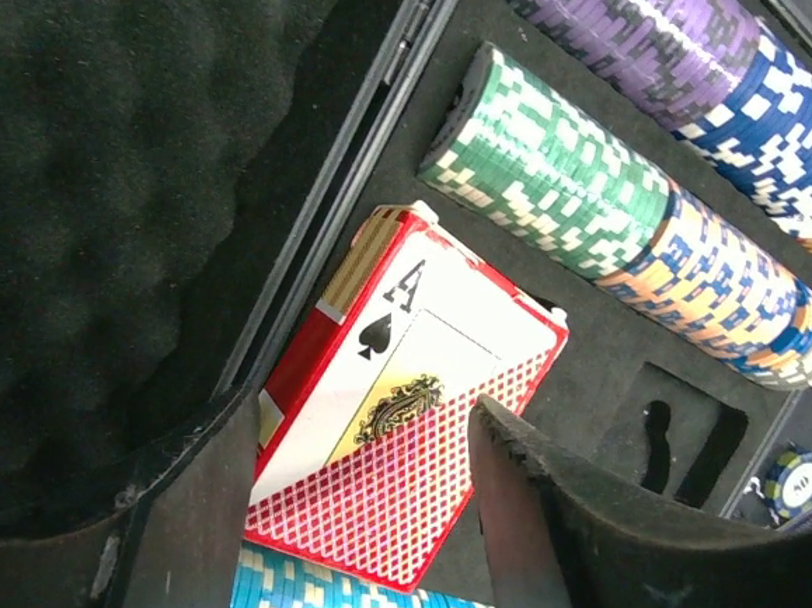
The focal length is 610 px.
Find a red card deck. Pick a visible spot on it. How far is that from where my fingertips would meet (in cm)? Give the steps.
Where the fingertips would meet: pixel (359, 399), depth ≈ 14.9 cm
Red card deck: pixel (422, 335), depth ≈ 15.3 cm
Forward = object depth - fingertip depth = 15.3 - 14.9 = 0.4 cm
Right of the fingertips ≈ 1.6 cm
Down from the fingertips ≈ -1.5 cm
Straight-line distance = √(forward² + right² + down²) = √(0.4² + 1.6² + (-1.5)²) = 2.2 cm
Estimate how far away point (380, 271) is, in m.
0.14
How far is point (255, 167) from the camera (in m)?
0.15
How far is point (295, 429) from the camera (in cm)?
14.6
